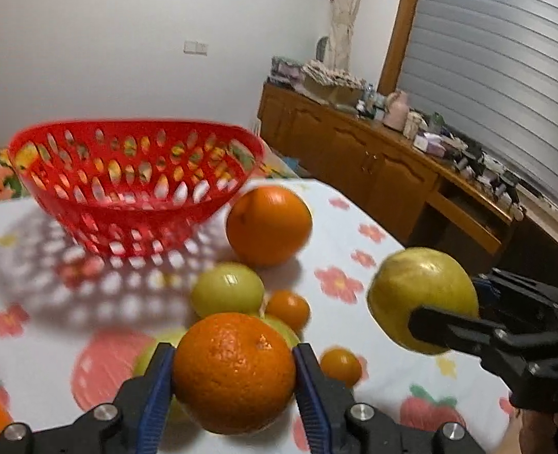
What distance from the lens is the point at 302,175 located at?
1973 millimetres

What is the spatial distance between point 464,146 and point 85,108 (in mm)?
2304

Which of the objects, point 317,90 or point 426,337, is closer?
point 426,337

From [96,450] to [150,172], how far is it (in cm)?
37.0

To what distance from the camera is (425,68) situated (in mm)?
1710

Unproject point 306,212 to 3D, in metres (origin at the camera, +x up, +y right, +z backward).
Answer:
(0.014, 0.026, -0.305)

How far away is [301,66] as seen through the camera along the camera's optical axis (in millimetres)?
2029

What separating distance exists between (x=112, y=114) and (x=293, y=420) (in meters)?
2.174

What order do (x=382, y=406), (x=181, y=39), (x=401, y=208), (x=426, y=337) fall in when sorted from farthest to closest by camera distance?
(x=181, y=39) > (x=401, y=208) > (x=382, y=406) > (x=426, y=337)

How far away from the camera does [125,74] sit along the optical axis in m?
1.722

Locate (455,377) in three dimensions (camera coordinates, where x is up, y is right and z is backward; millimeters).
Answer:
(-141, 185, -258)

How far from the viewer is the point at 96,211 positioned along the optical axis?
0.615 ft

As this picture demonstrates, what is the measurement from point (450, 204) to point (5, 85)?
2.513 metres

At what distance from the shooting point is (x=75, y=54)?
57.17 inches

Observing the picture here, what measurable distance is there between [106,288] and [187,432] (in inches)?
5.59

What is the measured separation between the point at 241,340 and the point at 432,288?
10.7 centimetres

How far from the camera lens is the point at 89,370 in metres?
0.168

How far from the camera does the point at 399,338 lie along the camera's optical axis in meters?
0.161

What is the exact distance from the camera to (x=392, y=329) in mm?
162

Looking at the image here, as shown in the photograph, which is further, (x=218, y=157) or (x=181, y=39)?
(x=181, y=39)

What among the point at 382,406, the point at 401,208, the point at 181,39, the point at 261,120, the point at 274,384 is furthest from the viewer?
the point at 261,120

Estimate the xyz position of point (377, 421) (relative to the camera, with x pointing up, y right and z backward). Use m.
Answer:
(-0.050, 0.028, -0.070)

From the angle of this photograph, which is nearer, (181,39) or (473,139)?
(473,139)
